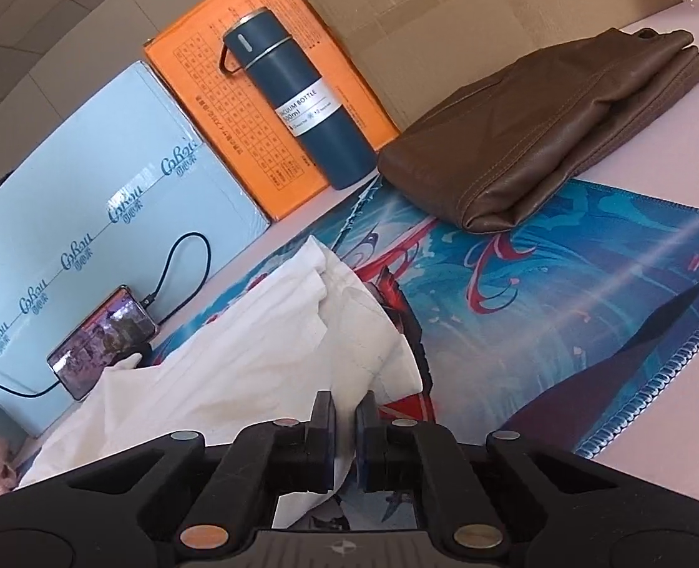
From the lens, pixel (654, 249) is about 15.9 cm away.
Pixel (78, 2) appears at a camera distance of 291.1 cm.
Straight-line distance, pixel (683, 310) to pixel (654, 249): 3.9 cm.
